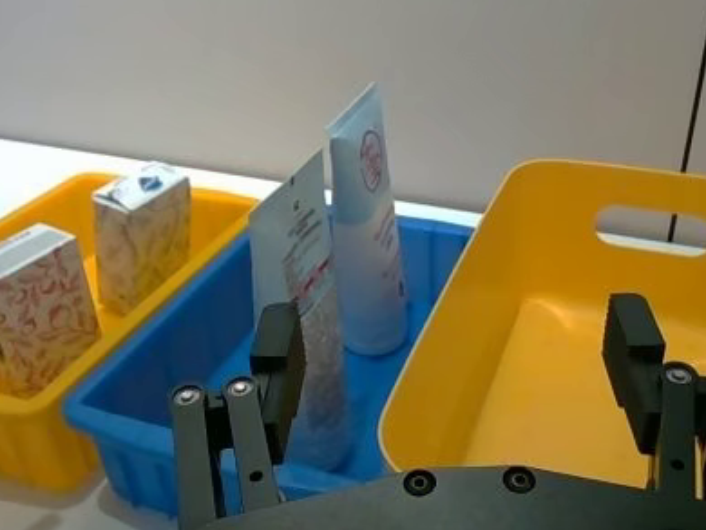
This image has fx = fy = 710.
Operator: The surface at column 513, row 140 is how far from the camera?
Robot: 24.6 inches.
Operator: From the camera, how far is the surface at column 634, row 335?
Robot: 6.4 inches.
Operator: Estimate the distance between the camera and the surface at column 149, row 429.
Robot: 14.1 inches.
